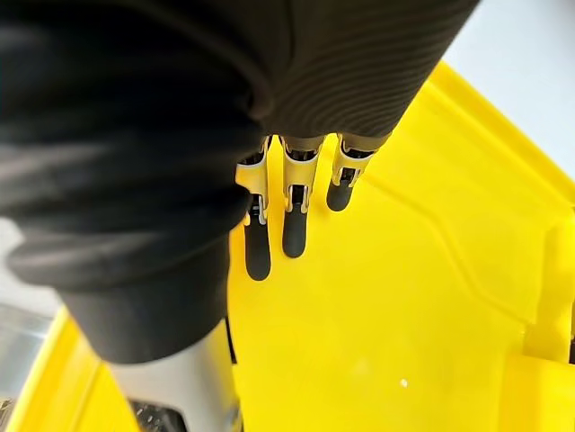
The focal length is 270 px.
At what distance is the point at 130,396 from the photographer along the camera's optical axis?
0.060m

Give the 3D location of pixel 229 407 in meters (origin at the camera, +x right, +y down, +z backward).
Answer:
(-0.013, 0.047, -0.070)

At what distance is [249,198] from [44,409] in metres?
0.120

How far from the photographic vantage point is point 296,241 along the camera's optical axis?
159mm

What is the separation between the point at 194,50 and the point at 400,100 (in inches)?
2.28

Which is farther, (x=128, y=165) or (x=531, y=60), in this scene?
(x=531, y=60)

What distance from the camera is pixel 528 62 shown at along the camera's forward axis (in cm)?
30.9

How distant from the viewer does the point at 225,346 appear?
0.222 ft

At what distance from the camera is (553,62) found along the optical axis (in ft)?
1.118

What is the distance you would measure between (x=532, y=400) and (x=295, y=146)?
0.904ft

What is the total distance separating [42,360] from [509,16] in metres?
0.528

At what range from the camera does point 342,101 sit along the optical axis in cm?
7.2

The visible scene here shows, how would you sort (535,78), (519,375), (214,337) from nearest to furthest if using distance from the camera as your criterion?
(214,337), (519,375), (535,78)

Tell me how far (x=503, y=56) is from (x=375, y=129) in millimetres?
327

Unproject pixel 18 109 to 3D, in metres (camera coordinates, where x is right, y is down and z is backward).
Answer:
(-0.035, -0.016, -0.036)

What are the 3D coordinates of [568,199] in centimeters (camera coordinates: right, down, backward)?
(29.9, -2.8, -27.4)

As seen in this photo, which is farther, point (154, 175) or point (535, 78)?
point (535, 78)

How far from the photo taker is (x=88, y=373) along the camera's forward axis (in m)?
0.117

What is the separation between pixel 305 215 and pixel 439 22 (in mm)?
107

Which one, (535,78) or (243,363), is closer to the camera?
(243,363)

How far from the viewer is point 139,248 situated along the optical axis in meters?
0.047

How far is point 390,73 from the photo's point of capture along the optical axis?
0.063 meters

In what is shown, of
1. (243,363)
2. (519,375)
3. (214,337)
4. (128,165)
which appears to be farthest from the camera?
(519,375)
